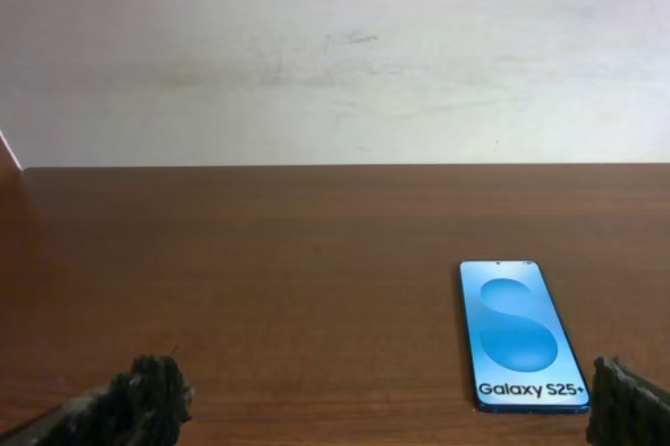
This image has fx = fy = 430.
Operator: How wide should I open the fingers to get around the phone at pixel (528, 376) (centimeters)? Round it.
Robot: 8 cm.
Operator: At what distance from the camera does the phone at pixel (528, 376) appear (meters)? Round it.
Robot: 0.29 m.
